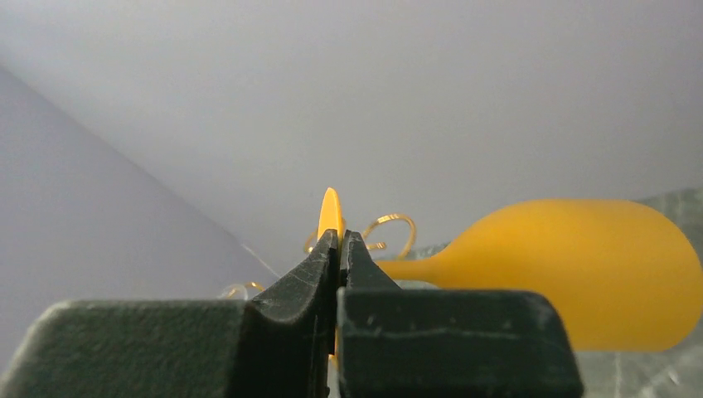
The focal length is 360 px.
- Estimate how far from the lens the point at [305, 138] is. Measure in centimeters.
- 60.1cm
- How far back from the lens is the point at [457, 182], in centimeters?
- 59.6cm
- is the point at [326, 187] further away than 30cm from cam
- yes
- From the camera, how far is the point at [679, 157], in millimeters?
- 467mm
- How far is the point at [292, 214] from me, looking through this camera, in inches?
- 30.5in
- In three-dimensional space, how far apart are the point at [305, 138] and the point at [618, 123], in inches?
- 17.5in
